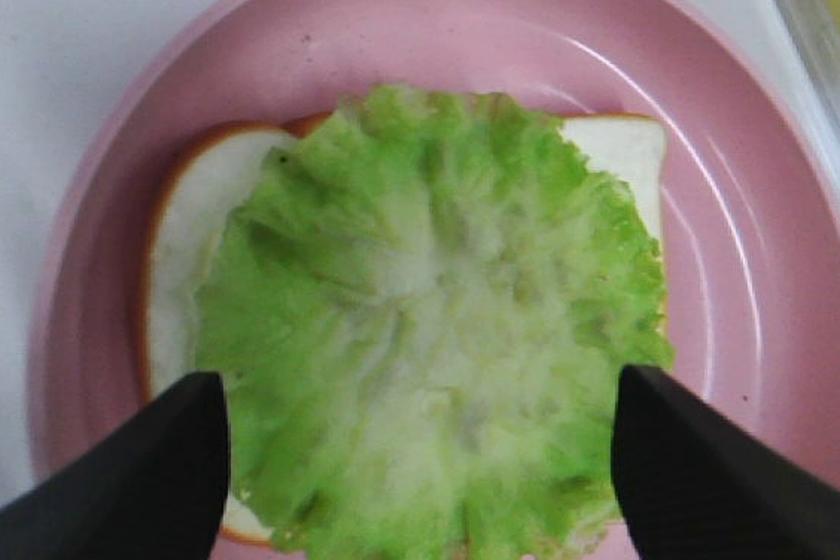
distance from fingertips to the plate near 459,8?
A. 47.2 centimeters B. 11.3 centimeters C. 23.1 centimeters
B
